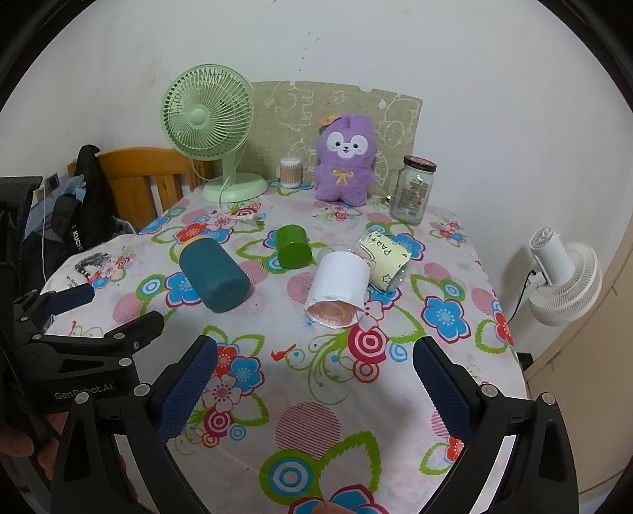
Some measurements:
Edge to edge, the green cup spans 4.5 cm.
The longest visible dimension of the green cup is 6.6 cm.
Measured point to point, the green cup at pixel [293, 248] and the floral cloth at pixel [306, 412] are 21.6 cm apart.
